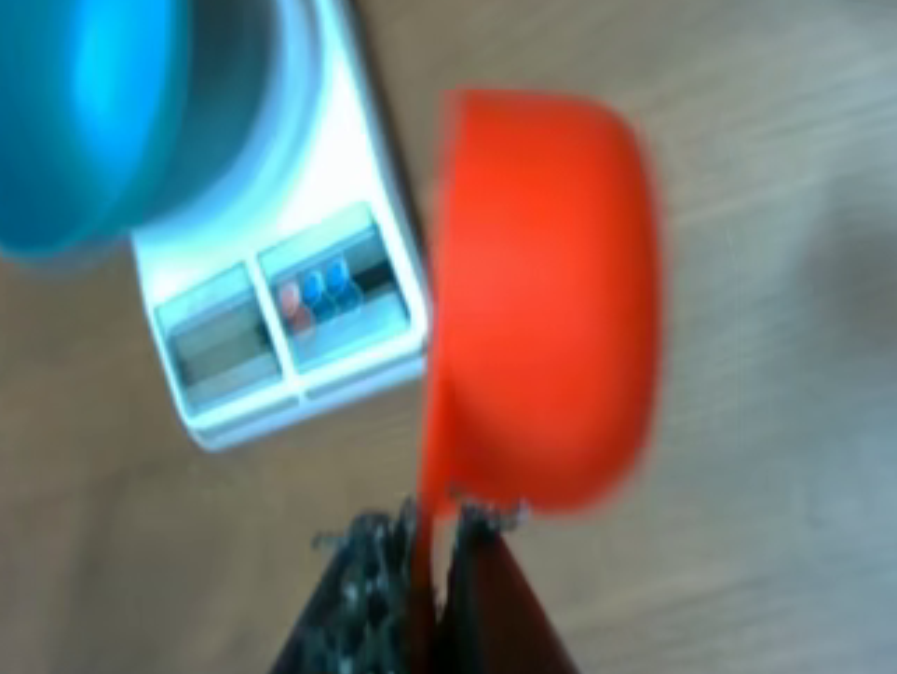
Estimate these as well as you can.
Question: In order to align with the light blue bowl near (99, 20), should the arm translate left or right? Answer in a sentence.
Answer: The light blue bowl near (99, 20) is positioned to the gripper's left.

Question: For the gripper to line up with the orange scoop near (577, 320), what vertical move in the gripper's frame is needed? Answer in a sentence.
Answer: According to the wrist camera, the orange scoop near (577, 320) sits relative to the claw's center line at 22 millimetres up.

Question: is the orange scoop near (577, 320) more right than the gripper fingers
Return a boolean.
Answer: true

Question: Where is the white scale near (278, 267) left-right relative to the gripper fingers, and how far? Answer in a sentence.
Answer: Lining my fingers up with the white scale near (278, 267) takes a sideways move of 74 millimetres to the left.

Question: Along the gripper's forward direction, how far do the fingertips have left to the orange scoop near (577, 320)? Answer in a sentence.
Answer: In the gripper's forward direction, the gap from the tips to the orange scoop near (577, 320) measures 14 millimetres.

